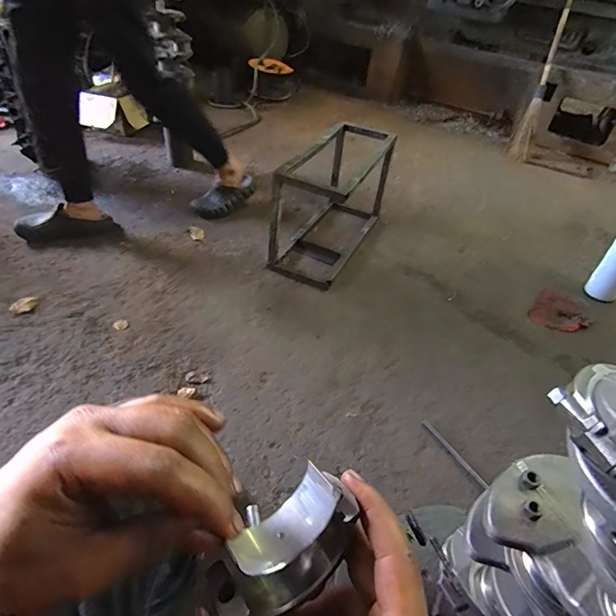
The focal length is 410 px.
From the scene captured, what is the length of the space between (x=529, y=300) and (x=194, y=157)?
1492 mm

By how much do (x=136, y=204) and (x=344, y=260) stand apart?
2.767ft

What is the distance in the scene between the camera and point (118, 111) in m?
1.946

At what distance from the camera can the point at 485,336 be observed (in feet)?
4.078

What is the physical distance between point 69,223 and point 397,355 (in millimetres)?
1161

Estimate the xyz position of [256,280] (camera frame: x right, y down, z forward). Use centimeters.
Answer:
(-17.2, -9.0, 134.4)

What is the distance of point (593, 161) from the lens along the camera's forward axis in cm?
226.7

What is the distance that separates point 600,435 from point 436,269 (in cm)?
124.8

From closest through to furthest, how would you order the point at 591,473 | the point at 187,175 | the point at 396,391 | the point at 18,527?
1. the point at 18,527
2. the point at 591,473
3. the point at 396,391
4. the point at 187,175

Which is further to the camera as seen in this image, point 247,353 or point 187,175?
point 187,175

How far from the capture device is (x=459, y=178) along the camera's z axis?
201.3 cm

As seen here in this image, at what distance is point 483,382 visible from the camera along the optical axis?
3.629 ft

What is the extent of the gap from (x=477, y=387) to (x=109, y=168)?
1.651 meters

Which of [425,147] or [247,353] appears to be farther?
[425,147]

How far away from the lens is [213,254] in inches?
55.72

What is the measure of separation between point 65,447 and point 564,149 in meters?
2.812

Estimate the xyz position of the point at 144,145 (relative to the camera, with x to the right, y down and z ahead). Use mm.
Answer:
(-765, -763, 1899)

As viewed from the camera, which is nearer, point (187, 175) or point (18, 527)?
point (18, 527)

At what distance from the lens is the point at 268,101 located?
2.544 m

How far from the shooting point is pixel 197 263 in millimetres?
1373

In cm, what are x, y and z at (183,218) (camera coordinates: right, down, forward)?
(-47.4, -34.1, 154.3)

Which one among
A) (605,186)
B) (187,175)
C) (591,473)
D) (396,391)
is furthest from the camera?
(605,186)

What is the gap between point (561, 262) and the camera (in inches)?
61.34
